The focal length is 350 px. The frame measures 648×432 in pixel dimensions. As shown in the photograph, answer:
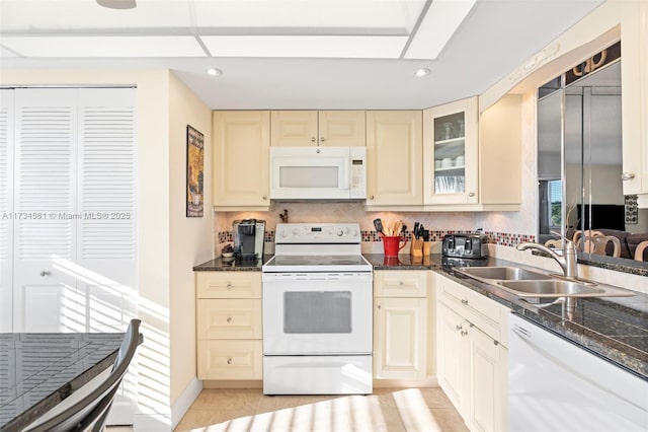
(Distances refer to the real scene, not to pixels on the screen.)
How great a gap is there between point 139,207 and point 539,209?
2549 mm

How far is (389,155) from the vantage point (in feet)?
9.45

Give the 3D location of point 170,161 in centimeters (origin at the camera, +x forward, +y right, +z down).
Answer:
(209, -92, -32)

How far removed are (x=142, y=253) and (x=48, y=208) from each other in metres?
0.62

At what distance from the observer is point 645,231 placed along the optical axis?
1562 mm

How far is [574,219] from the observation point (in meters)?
2.01

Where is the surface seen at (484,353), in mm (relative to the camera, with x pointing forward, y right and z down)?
(1714, 791, 676)

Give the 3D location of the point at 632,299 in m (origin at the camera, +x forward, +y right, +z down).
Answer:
(1.46, 1.29, 0.35)

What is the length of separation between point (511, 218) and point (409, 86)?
1265 mm

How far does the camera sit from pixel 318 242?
3027 mm

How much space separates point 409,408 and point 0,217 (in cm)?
280

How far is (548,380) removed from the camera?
119 centimetres

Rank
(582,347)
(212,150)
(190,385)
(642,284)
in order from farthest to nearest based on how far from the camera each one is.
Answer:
1. (212,150)
2. (190,385)
3. (642,284)
4. (582,347)

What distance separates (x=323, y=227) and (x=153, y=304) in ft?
4.80

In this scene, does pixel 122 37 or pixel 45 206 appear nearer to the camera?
pixel 122 37

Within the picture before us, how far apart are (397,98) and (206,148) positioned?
4.95 feet

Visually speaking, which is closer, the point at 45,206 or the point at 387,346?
the point at 45,206

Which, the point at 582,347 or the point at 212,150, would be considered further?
the point at 212,150

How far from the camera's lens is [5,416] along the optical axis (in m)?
0.67

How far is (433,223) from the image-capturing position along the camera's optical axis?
3.16 meters

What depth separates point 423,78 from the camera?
2.23 m

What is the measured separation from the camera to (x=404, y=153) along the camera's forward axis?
9.45 feet

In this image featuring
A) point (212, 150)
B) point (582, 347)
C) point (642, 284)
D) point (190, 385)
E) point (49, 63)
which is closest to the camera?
point (582, 347)
